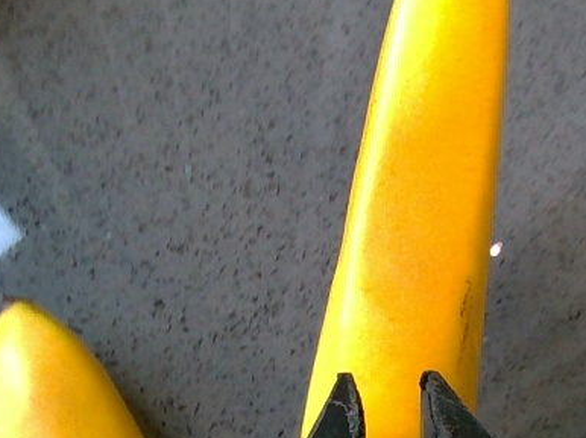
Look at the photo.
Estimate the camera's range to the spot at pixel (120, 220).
21.6 centimetres.
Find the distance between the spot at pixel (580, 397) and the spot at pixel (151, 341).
approx 14.2 centimetres
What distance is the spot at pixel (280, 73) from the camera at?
Estimated at 25.2 centimetres.
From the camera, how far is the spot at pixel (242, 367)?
19.2 centimetres, roughly.
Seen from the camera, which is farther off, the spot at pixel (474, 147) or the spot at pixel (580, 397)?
My answer is the spot at pixel (580, 397).
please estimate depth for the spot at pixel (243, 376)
19.0 centimetres, roughly.
